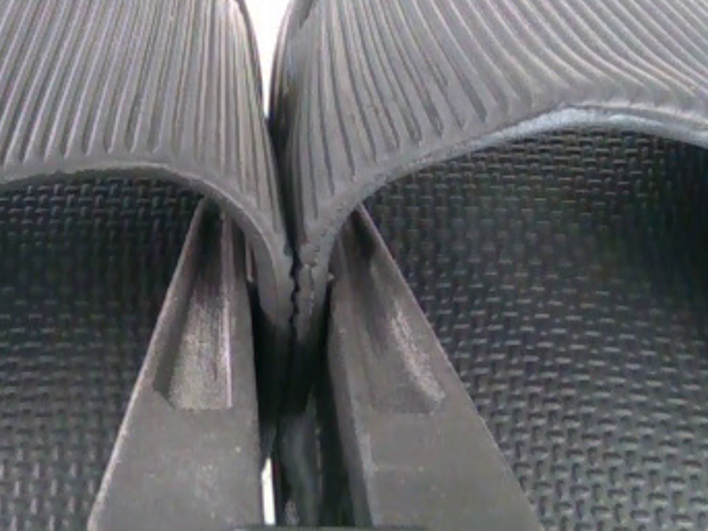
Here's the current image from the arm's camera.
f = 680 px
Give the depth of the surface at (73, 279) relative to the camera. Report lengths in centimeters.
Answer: 10.9cm
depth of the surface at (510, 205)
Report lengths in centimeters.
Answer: 12.5cm
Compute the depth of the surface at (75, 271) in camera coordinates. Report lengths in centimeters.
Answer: 10.9cm
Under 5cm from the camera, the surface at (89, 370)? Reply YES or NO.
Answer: NO
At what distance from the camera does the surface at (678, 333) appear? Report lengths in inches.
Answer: 4.7in
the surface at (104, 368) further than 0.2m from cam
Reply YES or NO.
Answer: NO
